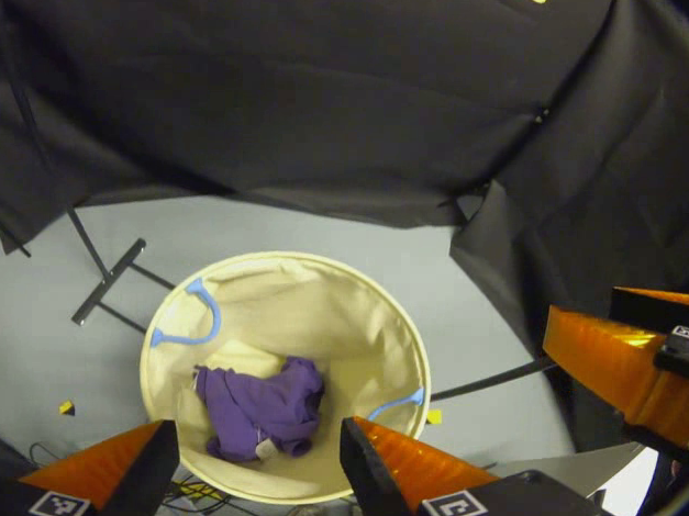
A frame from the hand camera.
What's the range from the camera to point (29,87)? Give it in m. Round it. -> 0.45 meters
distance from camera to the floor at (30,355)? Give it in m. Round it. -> 0.59 meters
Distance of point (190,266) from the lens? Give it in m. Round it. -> 0.87 meters
